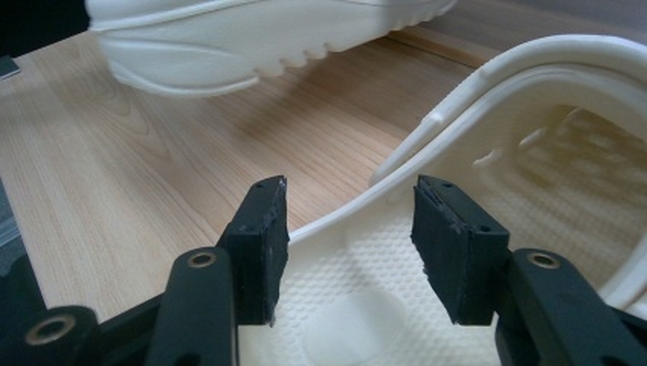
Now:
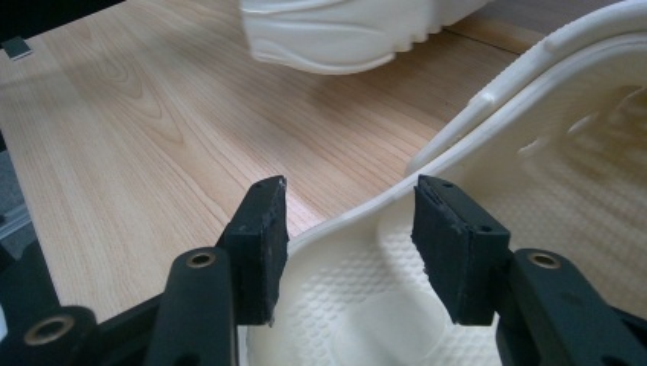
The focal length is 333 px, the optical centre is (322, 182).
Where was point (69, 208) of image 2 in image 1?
[58, 222]
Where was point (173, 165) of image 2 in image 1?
[159, 180]
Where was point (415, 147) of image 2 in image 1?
[388, 159]
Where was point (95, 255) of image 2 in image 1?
[83, 267]
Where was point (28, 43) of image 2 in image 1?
[17, 62]
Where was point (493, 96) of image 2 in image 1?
[441, 116]
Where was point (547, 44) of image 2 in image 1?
[482, 72]
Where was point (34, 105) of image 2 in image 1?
[23, 123]
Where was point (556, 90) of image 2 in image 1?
[493, 111]
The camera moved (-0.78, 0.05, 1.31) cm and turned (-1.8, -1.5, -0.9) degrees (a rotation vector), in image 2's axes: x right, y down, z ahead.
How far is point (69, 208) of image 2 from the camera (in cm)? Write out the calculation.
Match in image 1: (58, 222)
Lens distortion: small
Without the rotation = (58, 222) rotated by (1.8, 1.5, 0.9) degrees = (72, 207)
Parallax in x = 72 − 69 = 3 px, too small to triangulate
Estimated depth ≈ 20.6 cm
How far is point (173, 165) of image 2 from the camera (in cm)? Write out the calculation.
Match in image 1: (159, 180)
Lens distortion: small
Without the rotation = (159, 180) rotated by (1.8, 1.5, 0.9) degrees = (170, 167)
Parallax in x = 170 − 173 = -3 px, too small to triangulate
Estimated depth ≈ 21.9 cm
